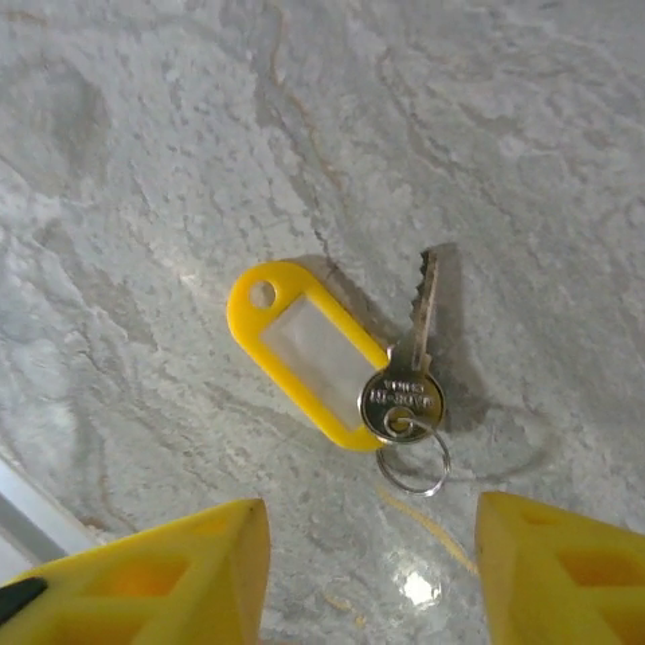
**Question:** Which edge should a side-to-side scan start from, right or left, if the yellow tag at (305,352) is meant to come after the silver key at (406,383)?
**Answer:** Right

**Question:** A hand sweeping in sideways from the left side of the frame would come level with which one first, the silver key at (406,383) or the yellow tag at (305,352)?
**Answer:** The yellow tag

